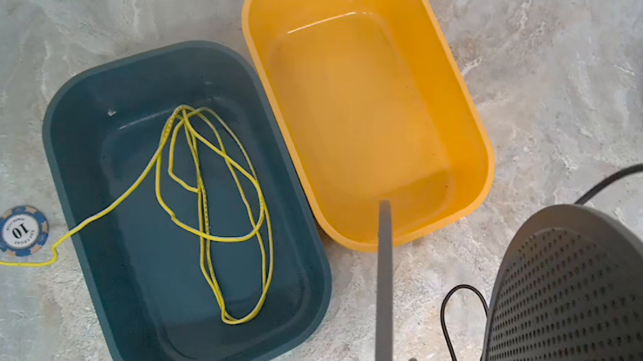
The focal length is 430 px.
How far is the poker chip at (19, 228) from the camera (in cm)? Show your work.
True size ≈ 4.0 cm
Edges: (6, 213), (37, 250)
Apparent size = √((37 - 6)² + (250 - 213)²) = 48 px
Depth = focal length × true size / apparent size = 430 × 4.0 / 48 = 35.8 cm
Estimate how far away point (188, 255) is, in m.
0.375
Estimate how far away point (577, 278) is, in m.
0.132
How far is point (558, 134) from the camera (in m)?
0.458
